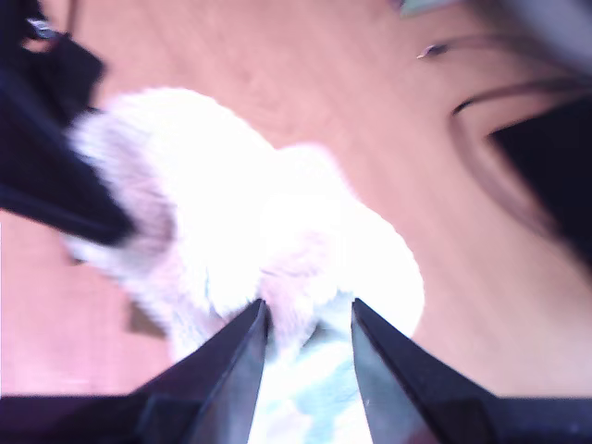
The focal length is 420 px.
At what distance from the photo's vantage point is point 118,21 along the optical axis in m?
0.369

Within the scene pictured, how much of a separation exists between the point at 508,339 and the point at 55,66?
0.303 m

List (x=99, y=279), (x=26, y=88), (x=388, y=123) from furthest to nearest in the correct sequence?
(x=388, y=123) → (x=99, y=279) → (x=26, y=88)

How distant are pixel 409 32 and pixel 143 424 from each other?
446mm

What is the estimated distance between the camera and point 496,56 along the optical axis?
0.425 metres

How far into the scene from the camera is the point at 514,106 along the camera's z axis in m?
0.396

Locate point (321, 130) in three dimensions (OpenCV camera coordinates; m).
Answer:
(0.016, -0.078, 0.350)

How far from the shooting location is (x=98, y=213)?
12.4cm

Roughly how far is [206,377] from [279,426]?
0.175 meters

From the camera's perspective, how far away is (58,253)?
270mm

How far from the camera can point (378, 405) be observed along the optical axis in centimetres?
10.1

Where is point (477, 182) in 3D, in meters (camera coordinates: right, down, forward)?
(0.146, -0.035, 0.350)

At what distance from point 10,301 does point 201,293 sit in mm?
186

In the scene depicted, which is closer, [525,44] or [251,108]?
[251,108]

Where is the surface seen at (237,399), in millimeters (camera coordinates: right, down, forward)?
(-15, 40, 95)

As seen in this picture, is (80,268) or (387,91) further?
(387,91)

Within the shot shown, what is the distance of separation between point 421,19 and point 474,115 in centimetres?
12.6

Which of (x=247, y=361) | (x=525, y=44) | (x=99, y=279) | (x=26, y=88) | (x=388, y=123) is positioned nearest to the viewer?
(x=247, y=361)

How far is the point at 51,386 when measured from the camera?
0.235 meters

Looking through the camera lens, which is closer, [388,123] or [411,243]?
[411,243]

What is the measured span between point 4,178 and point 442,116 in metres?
0.343

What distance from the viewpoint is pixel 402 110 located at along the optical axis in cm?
37.3

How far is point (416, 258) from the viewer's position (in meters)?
0.309
